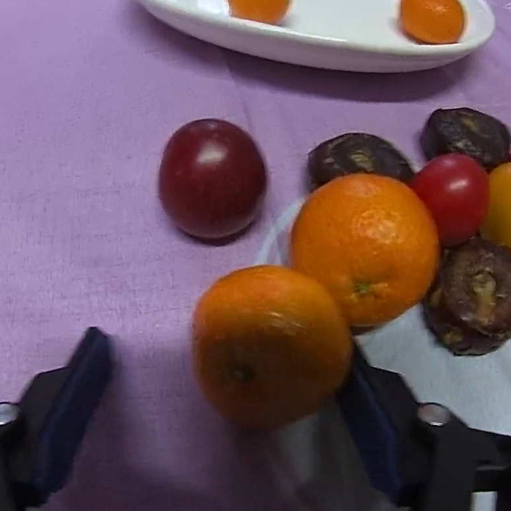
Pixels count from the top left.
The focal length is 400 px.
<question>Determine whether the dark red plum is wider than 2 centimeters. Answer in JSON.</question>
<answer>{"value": true}</answer>
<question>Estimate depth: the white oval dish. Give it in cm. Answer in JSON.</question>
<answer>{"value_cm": 15.2}</answer>
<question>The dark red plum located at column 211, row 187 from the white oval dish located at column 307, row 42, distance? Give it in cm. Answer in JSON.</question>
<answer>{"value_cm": 8.3}</answer>
